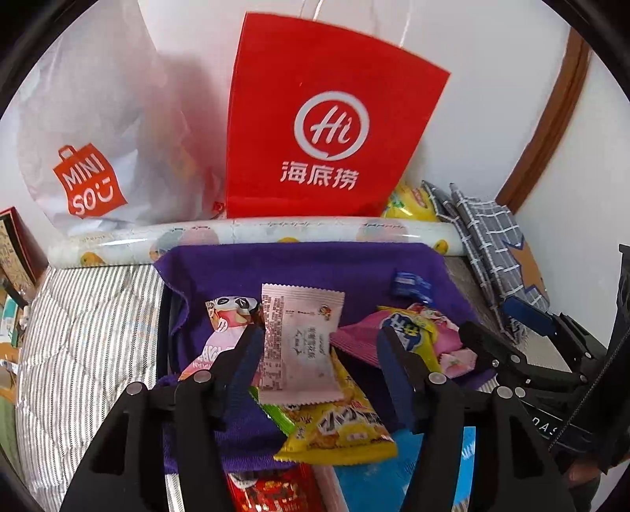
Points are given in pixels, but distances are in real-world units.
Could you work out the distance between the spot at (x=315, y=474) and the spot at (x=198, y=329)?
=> They're about 16.4 centimeters apart.
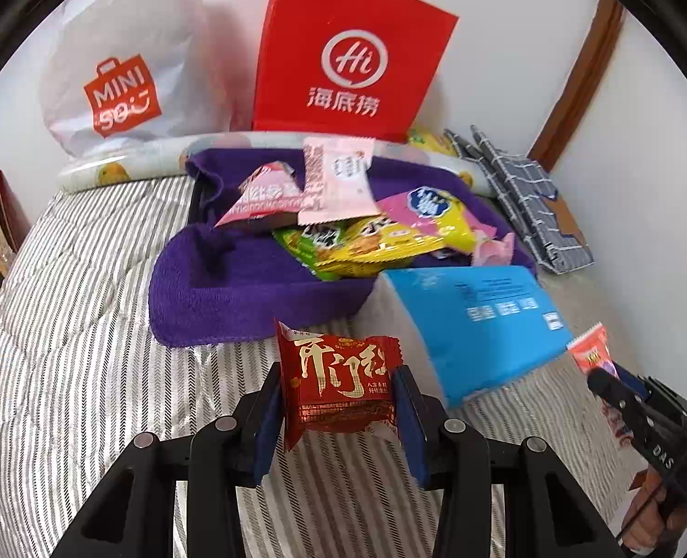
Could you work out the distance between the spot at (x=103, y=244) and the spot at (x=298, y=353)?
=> They're about 22.8 centimeters apart.
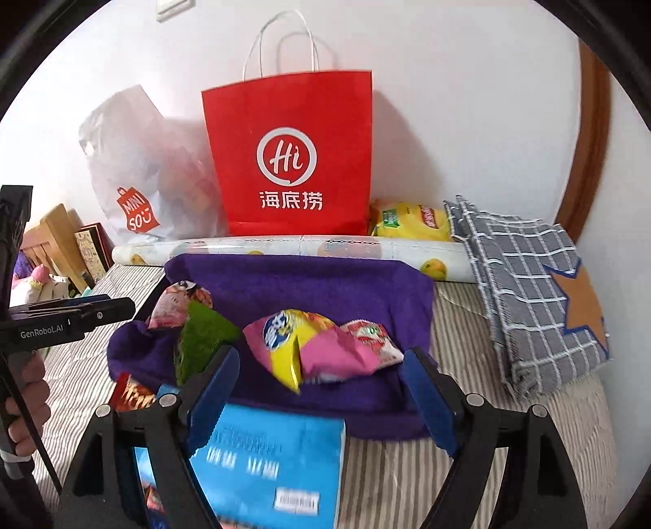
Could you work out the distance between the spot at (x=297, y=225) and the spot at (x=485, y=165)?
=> They're about 35.9 centimeters apart.
